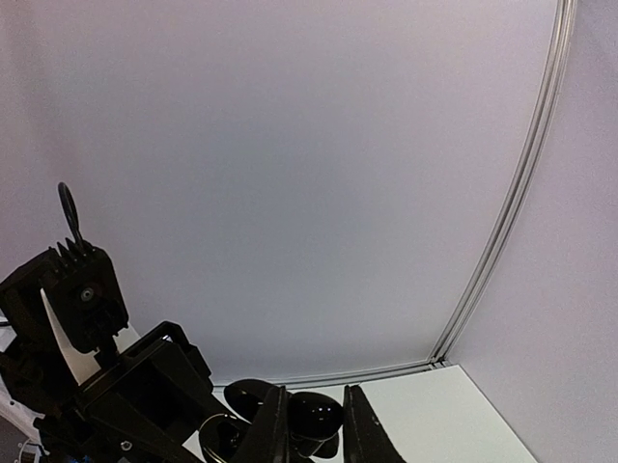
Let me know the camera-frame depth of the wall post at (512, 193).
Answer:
606 millimeters
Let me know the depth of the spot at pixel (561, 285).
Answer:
498 millimeters
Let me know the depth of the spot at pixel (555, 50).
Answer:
478 millimeters
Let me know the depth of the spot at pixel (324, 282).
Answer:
570 millimeters
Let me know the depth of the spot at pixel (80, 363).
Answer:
140 millimeters
